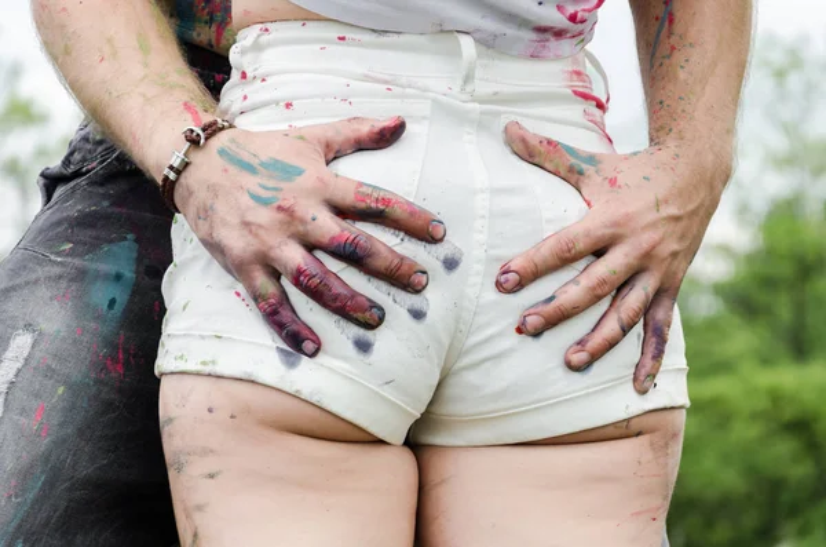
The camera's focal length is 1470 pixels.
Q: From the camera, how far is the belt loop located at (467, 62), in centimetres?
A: 104.7 centimetres.
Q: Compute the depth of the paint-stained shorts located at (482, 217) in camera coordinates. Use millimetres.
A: 1017 millimetres.
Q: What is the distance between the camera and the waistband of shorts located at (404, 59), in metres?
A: 1.046 metres.
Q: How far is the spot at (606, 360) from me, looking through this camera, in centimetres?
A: 103.8 centimetres.
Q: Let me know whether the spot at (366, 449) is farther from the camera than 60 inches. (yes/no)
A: No.
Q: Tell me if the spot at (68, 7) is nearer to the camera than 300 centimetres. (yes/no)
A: Yes.
